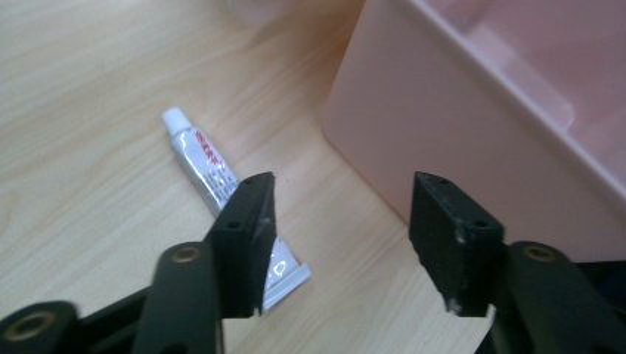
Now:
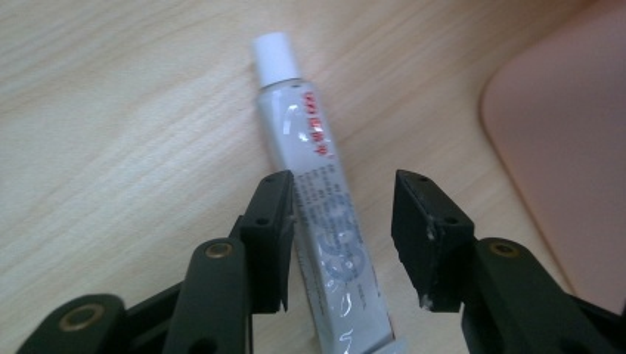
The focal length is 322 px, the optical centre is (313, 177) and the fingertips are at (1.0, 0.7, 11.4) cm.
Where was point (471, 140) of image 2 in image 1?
[323, 148]
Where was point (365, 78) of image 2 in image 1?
[246, 126]
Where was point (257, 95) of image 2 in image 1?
[171, 141]
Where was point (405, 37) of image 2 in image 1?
[269, 100]
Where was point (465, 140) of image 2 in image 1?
[319, 149]
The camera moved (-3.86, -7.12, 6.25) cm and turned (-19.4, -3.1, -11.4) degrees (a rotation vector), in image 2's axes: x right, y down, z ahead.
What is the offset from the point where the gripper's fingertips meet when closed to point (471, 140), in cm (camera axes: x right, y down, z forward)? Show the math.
Match in image 1: (323, 148)
Lens distortion: small
Corrected for the turn = (323, 148) rotated by (19.4, 3.1, 11.4) degrees = (360, 35)
Parallax in x = 360 - 471 = -111 px
Pixels from centre = 360 - 313 = 47 px
Depth = (focal length * move right - pixels from centre * move ahead) / parallax = (322 * (-3.86) - 47 * 6.25) / (-111) = (-1242.92 - 293.75) / (-111) = -1536.67 / (-111) = 13.8 cm
Right of the camera = (x - centre x) * depth / focal length = (471 - 313) * 13.8 / 322 = 6.8 cm
Down from the camera = (y - centre y) * depth / focal length = (140 - 177) * 13.8 / 322 = -1.6 cm
From the fingertips = (right, down, depth) - fingertips = (6.8, -1.6, 13.8) - (1.0, 0.7, 11.4) = (5.8, -2.3, 2.4) cm
Between the fingers? no
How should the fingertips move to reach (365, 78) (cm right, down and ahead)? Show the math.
Match in image 1: (246, 126)
Lens distortion: small
Corrected for the turn = (246, 126) rotated by (19.4, 3.1, 11.4) degrees = (281, -8)
Parallax in y = -8 - 78 = -86 px
Pixels from centre = -8 - 177 = -185 px
Depth = (focal length * move down - pixels from centre * move ahead) / parallax = (322 * (-7.12) - (-185) * 6.25) / (-86) = (-2292.64 - (-1156.25)) / (-86) = -1136.39 / (-86) = 13.2 cm
Right of the camera = (x - centre x) * depth / focal length = (365 - 313) * 13.2 / 322 = 2.1 cm
Down from the camera = (y - centre y) * depth / focal length = (78 - 177) * 13.2 / 322 = -4.1 cm
From the fingertips = (right, down, depth) - fingertips = (2.1, -4.1, 13.2) - (1.0, 0.7, 11.4) = (1.1, -4.8, 1.8) cm
Between the fingers? no
